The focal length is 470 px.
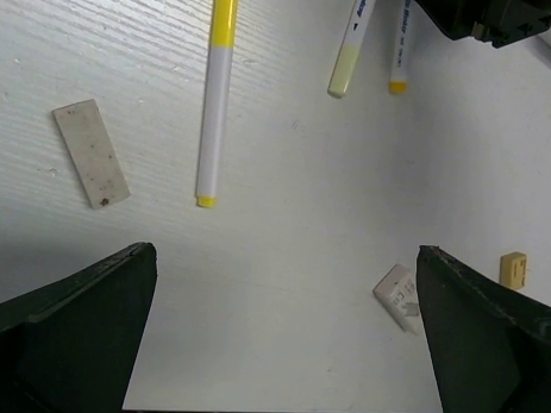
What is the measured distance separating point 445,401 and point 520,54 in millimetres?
353

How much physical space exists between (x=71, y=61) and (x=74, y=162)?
0.167ft

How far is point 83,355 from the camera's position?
0.343ft

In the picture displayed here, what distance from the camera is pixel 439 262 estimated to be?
12.2cm

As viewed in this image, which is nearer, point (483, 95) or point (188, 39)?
point (188, 39)

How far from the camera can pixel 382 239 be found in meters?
0.354

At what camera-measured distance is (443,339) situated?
0.388 feet

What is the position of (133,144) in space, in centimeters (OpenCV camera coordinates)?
(-7.7, -3.4, 26.0)

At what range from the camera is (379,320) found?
0.371 m

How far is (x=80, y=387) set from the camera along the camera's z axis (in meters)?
0.104

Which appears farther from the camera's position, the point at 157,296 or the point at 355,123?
the point at 355,123

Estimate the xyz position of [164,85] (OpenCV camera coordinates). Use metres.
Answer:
(-0.061, -0.067, 0.260)

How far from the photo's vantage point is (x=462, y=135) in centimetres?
36.7

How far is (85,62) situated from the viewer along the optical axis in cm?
24.1

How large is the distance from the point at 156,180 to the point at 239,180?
51mm

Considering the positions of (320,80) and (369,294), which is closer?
(320,80)

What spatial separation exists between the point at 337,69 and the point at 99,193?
0.541 ft

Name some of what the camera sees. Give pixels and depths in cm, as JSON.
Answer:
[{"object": "grey eraser", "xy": [92, 152], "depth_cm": 24.2}, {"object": "yellow-capped pen", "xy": [214, 97], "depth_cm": 27.3}]
